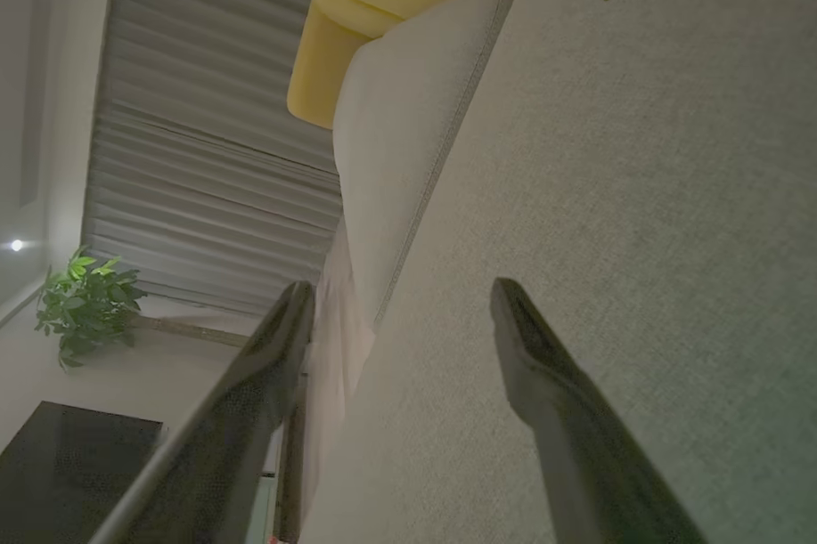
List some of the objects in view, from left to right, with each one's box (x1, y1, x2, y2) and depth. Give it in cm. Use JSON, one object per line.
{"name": "green potted plant", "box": [36, 247, 146, 370], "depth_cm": 306.5}
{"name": "yellow cushion", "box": [287, 2, 371, 129], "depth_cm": 260.1}

